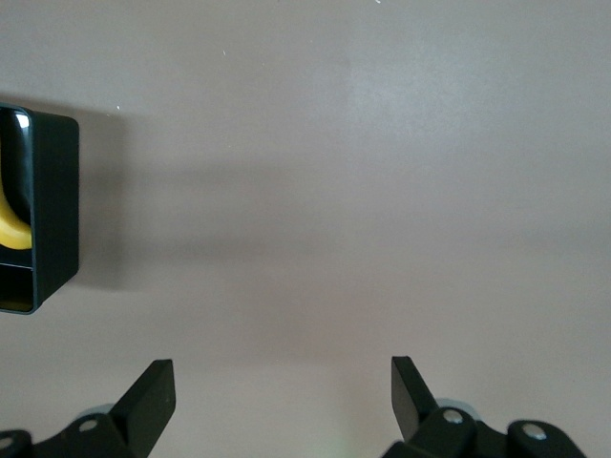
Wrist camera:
What distance separates the box at <52, 211> from the camera?
Answer: Around 44.1 cm.
vertical distance from gripper axis to the box at <52, 211> (end-effector frame)?
Answer: 5.0 cm up.
